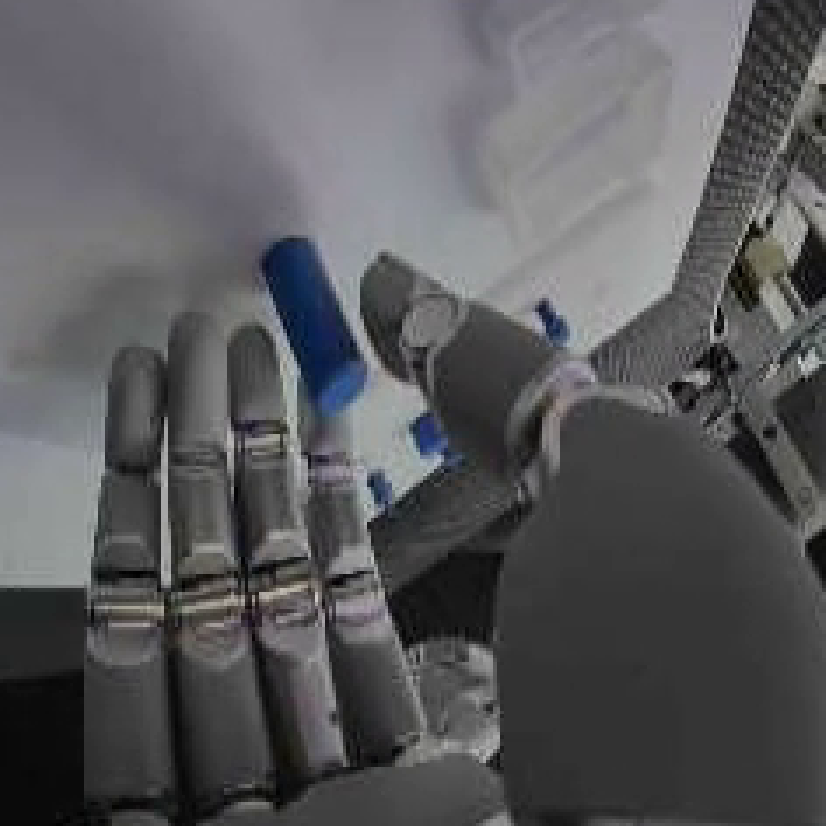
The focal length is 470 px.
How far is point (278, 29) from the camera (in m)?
0.080
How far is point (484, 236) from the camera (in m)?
0.177
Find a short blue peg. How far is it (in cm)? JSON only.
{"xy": [313, 316], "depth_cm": 11.2}
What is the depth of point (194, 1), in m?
0.065
